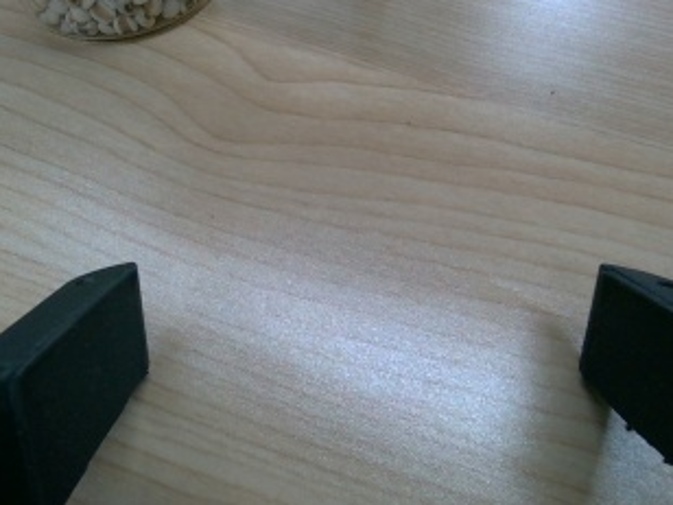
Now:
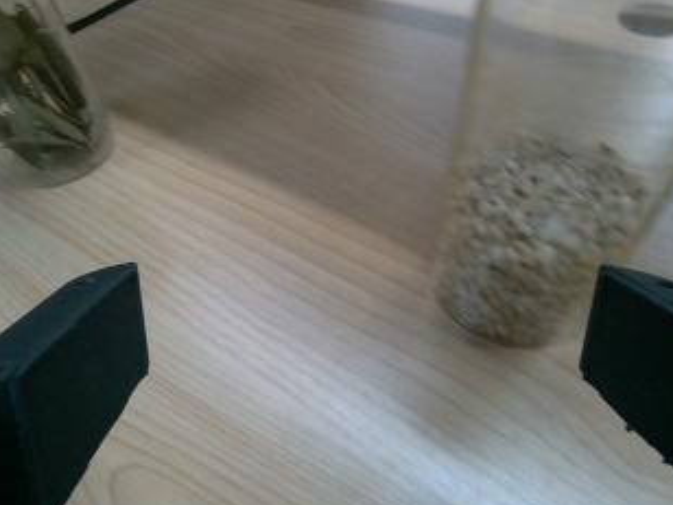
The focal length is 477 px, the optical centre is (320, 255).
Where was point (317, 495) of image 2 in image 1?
out of view
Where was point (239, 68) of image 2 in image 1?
out of view
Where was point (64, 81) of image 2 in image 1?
out of view
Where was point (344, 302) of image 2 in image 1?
out of view
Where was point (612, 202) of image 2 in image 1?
out of view
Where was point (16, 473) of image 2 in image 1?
on the gripper
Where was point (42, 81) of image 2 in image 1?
out of view
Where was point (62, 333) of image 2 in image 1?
on the gripper
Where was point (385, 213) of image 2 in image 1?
out of view
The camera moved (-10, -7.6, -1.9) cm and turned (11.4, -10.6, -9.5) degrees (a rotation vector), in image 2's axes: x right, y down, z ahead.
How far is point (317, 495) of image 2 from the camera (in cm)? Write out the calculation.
In image 1: out of view, so can't triangulate
Depth by eye ≈ 15.3 cm
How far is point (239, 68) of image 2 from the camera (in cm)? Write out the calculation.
In image 1: out of view, so can't triangulate
Depth by eye ≈ 32.8 cm
